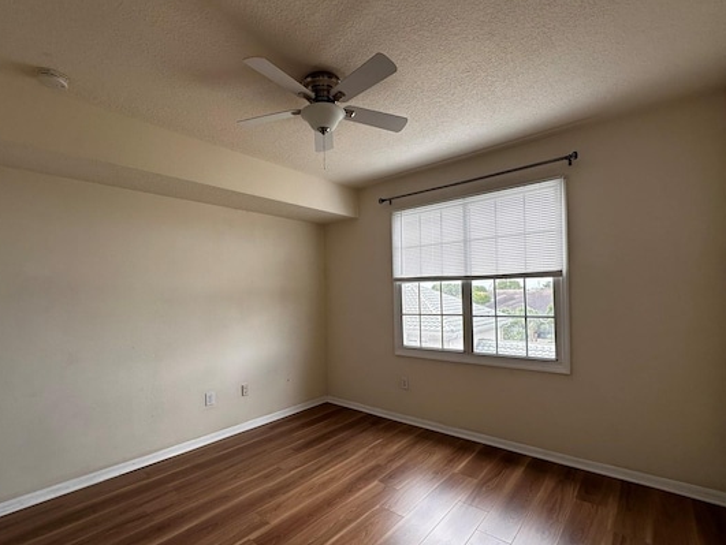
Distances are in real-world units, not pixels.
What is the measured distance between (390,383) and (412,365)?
1.18 feet

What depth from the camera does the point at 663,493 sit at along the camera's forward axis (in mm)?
2242

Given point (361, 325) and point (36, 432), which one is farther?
point (361, 325)

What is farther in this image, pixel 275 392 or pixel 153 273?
pixel 275 392

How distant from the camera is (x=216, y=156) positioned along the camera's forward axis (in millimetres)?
2807

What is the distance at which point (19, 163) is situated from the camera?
219 centimetres

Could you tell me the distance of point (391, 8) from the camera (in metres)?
1.57

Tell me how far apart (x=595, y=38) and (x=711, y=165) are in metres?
1.25

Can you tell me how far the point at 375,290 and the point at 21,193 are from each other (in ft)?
9.92

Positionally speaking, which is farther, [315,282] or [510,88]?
[315,282]

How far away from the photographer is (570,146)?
9.08 ft

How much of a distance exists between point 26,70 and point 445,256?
3172 millimetres

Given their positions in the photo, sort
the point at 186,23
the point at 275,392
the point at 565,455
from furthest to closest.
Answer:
the point at 275,392 > the point at 565,455 > the point at 186,23

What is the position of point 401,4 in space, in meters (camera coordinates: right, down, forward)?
(0.16, -1.13, 1.55)

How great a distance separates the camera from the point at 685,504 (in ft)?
6.97

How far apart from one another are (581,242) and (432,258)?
49.8 inches

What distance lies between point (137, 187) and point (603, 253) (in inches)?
142

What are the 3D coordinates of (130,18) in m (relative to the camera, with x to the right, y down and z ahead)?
(-1.02, -1.11, 1.55)

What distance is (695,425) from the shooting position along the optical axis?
2.24 meters

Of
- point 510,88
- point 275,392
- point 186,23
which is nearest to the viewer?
point 186,23

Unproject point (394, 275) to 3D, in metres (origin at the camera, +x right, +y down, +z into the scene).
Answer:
(0.33, 0.05, 3.76)

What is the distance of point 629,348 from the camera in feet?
8.08

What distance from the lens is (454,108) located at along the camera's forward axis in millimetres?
2394
